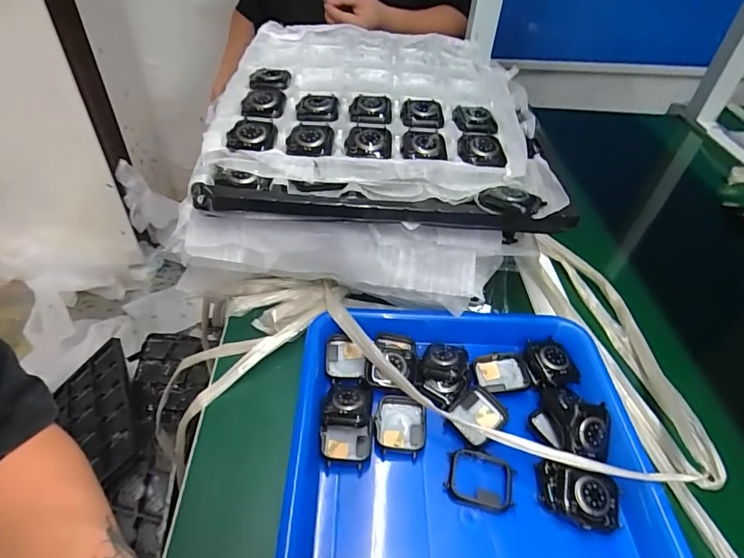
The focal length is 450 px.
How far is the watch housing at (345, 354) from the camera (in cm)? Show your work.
Opposite edges: (341, 335), (341, 378)
True size ≈ 3.7 cm
Size in the image = 378 − 335 = 43 px
Distance = focal length × true size ÷ size in the image = 450 × 3.7 ÷ 43 = 38.7 cm
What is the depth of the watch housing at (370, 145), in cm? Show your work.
Opposite edges: (345, 141), (391, 145)
True size ≈ 3.9 cm
Size in the image = √((391 − 345)² + (145 − 141)²) = 46 px
Distance = focal length × true size ÷ size in the image = 450 × 3.9 ÷ 46 = 38.2 cm
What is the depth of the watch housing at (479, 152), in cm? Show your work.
Opposite edges: (457, 150), (504, 153)
True size ≈ 4.0 cm
Size in the image = √((504 − 457)² + (153 − 150)²) = 47 px
Distance = focal length × true size ÷ size in the image = 450 × 4.0 ÷ 47 = 38.3 cm
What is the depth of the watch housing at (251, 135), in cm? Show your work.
Opposite edges: (226, 133), (275, 137)
True size ≈ 4.2 cm
Size in the image = √((275 − 226)² + (137 − 133)²) = 49 px
Distance = focal length × true size ÷ size in the image = 450 × 4.2 ÷ 49 = 38.6 cm
